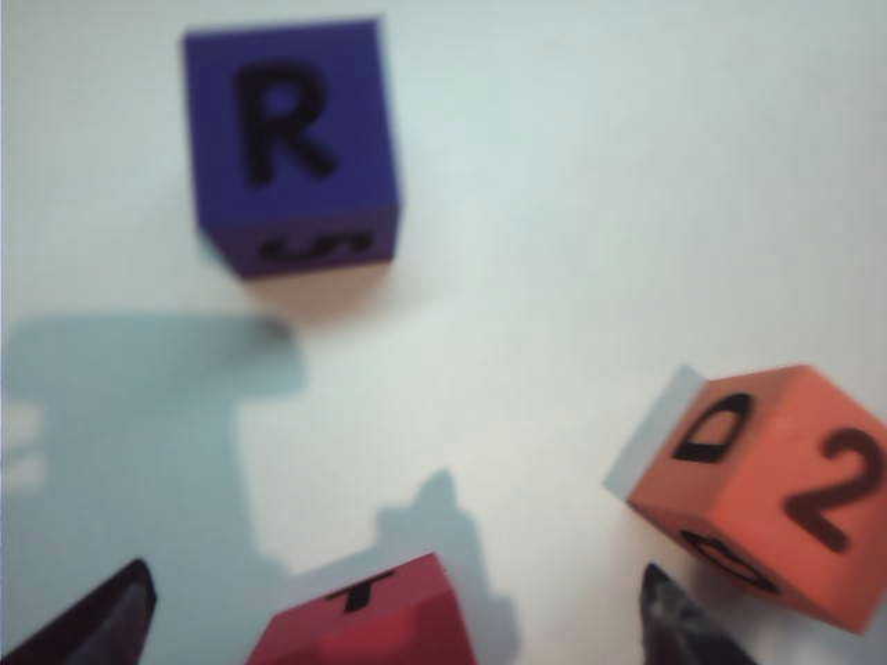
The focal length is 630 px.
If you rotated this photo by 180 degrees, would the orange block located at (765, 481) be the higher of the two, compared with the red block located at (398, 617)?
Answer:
No
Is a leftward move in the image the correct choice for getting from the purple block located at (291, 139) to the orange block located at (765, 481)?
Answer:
No
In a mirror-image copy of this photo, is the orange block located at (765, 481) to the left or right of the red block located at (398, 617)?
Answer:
Left
